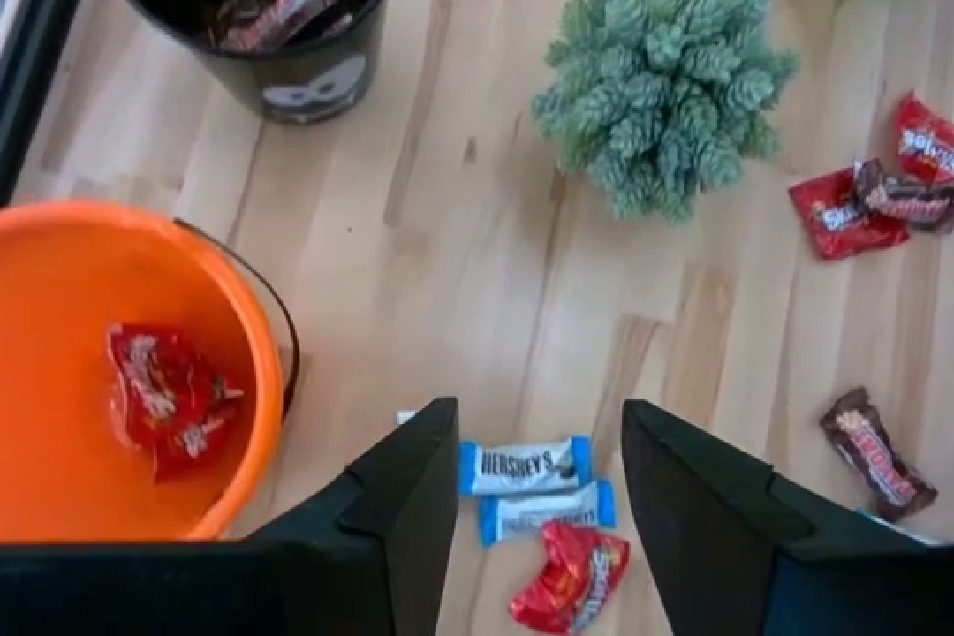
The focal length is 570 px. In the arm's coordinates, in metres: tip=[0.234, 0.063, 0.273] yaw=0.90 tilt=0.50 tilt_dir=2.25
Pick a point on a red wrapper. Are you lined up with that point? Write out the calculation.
Red wrapper: at (848, 230)
Spot straight below the gripper: (458, 408)
Error right in the picture: about 0.298 m
Error up in the picture: about 0.134 m
Picture right, in the arm's axes = (cos(yaw), sin(yaw)) = (cos(0.90), sin(0.90)) = (0.622, 0.783)
Picture up, in the arm's axes = (-sin(yaw), cos(yaw)) = (-0.783, 0.622)
Move = error right * picture right + error up * picture up = 0.298 * (0.622, 0.783) + 0.134 * (-0.783, 0.622) = (0.080, 0.317) m
New position = tip + move = (0.234, 0.063) + (0.080, 0.317) = (0.314, 0.380) m
Length of the move = sqrt(0.080^2 + 0.317^2) = 0.327 m
Lined up (within 0.02 m)? 0.327 >= 0.02, so no
